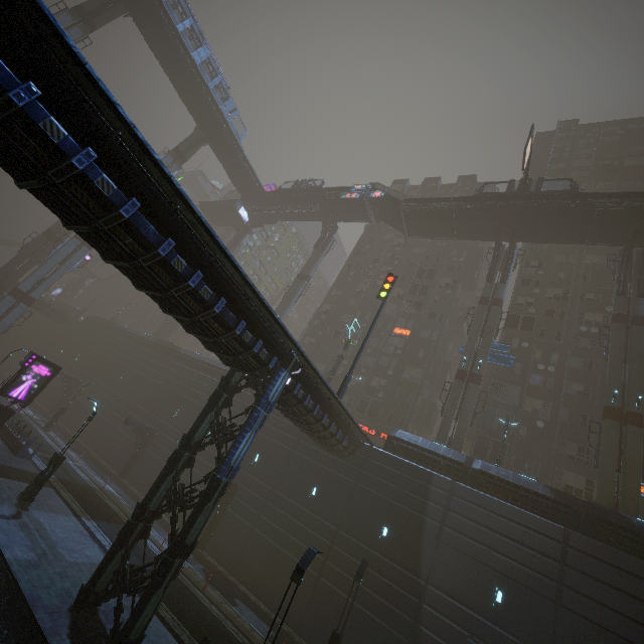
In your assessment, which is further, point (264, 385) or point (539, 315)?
point (539, 315)

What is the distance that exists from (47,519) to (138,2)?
164 ft

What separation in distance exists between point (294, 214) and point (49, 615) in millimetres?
50020

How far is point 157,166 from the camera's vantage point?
8336mm

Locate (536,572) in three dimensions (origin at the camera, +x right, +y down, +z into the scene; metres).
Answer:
(11.59, 13.49, 17.38)

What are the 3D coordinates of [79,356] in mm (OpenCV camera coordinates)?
(-35159, 5044, 46781)

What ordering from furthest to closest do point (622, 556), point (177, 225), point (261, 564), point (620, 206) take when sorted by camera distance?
point (620, 206) → point (261, 564) → point (622, 556) → point (177, 225)

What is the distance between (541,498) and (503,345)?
15000 millimetres

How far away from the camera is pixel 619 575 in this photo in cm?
1623

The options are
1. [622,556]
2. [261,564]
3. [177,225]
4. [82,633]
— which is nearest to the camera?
[177,225]

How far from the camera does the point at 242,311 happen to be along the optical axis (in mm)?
12148

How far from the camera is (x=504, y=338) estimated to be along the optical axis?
117 ft

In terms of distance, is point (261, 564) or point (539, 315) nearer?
point (261, 564)

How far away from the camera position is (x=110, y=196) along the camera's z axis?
8.01 metres

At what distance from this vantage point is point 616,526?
17703 millimetres

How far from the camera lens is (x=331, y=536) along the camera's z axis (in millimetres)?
21719

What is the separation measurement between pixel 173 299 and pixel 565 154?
63.4 meters

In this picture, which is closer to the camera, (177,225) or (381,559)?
(177,225)

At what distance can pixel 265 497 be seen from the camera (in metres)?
24.9

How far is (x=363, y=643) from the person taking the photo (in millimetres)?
18219

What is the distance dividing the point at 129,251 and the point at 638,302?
124ft

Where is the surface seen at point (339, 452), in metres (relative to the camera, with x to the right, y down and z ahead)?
(1.25, 9.22, 22.78)

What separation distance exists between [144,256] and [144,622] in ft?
40.7
